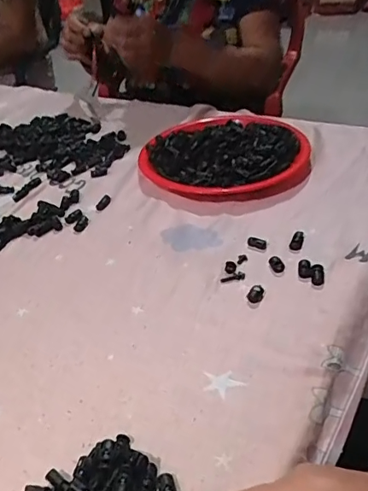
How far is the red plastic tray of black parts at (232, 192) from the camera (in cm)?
79.8
